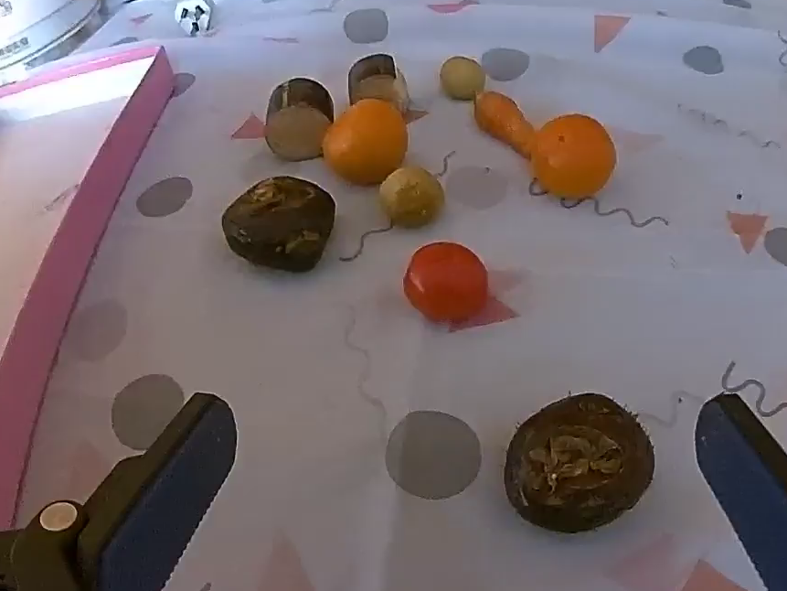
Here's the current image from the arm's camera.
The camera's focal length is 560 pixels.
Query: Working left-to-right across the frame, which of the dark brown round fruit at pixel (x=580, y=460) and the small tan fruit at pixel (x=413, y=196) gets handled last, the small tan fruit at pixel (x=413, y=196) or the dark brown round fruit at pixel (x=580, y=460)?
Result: The dark brown round fruit
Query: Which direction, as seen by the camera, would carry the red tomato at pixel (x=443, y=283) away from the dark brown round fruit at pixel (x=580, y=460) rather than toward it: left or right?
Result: Left
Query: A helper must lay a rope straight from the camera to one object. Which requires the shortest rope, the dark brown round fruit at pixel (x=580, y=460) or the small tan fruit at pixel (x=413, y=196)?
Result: The dark brown round fruit
